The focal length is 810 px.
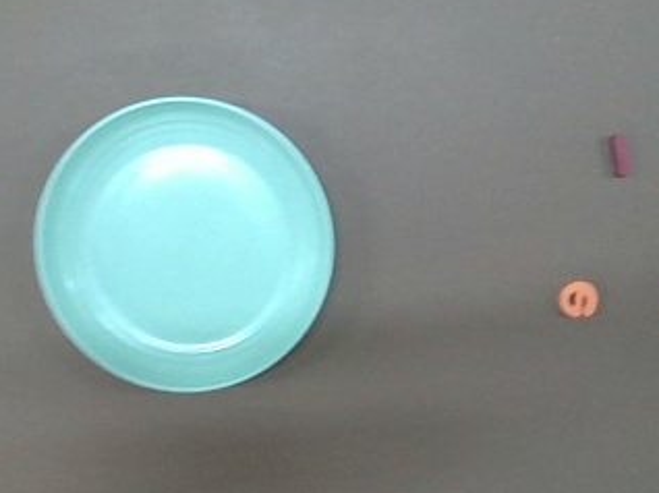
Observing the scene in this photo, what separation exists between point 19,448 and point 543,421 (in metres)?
0.378

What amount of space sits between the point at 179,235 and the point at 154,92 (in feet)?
0.324

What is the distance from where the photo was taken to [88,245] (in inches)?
21.47

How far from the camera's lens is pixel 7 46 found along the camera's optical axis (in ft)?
1.756

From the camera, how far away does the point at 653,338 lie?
0.578 m

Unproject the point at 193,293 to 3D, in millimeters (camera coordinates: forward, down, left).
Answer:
(554, 33, 95)

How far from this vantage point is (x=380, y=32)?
548mm

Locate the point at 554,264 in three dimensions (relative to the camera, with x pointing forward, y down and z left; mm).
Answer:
(570, 13, -155)

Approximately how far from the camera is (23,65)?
537 millimetres

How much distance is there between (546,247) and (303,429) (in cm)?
21.2

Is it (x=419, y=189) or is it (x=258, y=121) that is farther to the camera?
(x=419, y=189)

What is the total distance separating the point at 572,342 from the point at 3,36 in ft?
1.466

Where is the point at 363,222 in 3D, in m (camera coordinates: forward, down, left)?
(0.560, -0.016, -0.023)

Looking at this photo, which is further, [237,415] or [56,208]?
[237,415]

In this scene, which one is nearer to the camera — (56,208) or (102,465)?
(56,208)

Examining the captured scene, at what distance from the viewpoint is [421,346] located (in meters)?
0.570

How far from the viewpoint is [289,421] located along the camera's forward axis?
22.42 inches

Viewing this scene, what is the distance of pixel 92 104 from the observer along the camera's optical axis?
54.2 centimetres

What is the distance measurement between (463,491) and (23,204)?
1.226 ft

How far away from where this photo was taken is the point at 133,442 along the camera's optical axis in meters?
0.565

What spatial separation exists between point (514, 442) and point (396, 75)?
0.890ft
